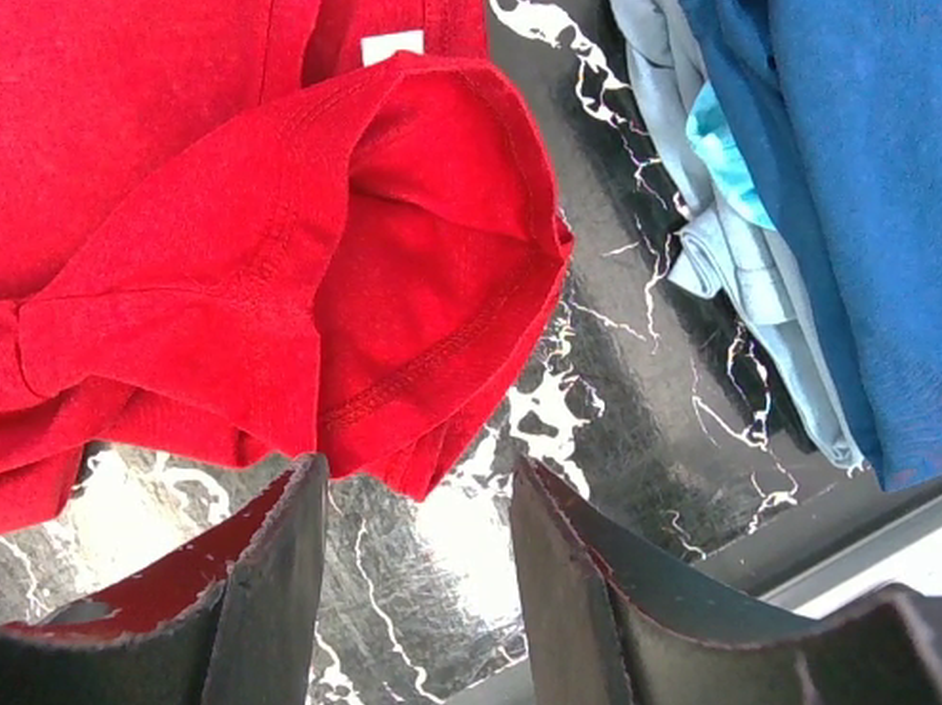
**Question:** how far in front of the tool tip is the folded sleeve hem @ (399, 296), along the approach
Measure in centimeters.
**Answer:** Approximately 11.3 cm

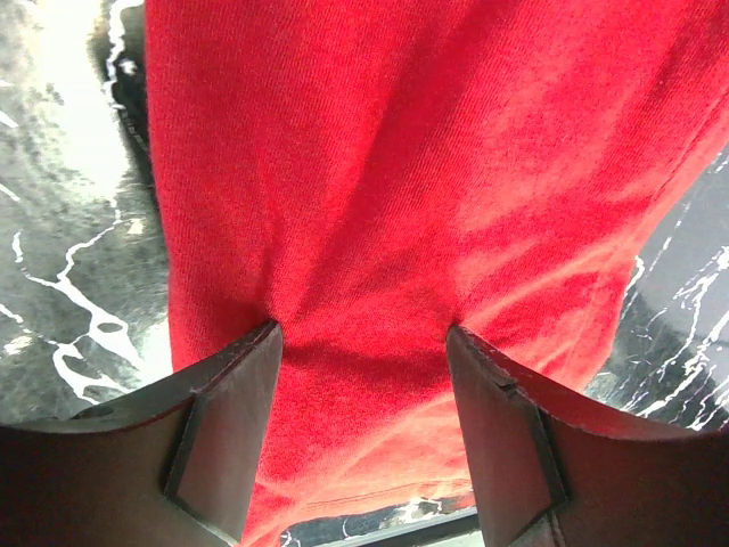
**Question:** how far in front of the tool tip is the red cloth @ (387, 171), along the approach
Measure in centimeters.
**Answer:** Approximately 1.9 cm

